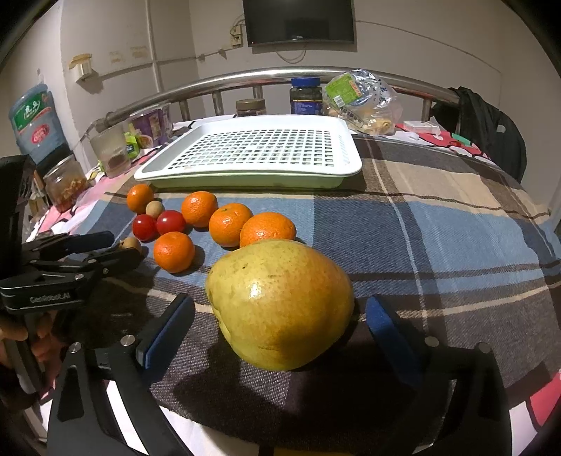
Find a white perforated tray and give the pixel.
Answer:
(350, 154)

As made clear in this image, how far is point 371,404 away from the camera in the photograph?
8.8 centimetres

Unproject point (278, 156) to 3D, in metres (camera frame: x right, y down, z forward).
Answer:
(0.000, -0.111, 0.297)

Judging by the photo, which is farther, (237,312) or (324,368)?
(324,368)

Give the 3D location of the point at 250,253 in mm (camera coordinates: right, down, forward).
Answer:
(-13, 9, 96)

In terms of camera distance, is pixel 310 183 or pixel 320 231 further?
pixel 310 183

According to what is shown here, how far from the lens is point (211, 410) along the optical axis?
0.092m

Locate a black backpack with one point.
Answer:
[491, 130]

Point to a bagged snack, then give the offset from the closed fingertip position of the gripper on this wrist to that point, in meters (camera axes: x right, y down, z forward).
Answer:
(361, 102), offset (0.173, -0.315, 0.239)

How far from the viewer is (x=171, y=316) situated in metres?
0.081

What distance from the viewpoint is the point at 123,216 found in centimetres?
24.5

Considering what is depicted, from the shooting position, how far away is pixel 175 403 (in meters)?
0.092

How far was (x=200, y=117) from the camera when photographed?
1.542m

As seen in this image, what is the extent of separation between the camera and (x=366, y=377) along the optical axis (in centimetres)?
10.1

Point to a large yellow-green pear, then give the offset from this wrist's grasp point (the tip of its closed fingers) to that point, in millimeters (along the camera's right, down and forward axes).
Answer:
(279, 303), offset (-1, -9, -48)

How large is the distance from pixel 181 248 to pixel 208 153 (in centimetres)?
23.5

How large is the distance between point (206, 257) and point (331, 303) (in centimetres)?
12.9

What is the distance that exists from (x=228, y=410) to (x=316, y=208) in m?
0.195

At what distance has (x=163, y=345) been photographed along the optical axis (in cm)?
6.8

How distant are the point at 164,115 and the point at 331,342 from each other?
583mm

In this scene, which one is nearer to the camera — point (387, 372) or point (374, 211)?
point (387, 372)
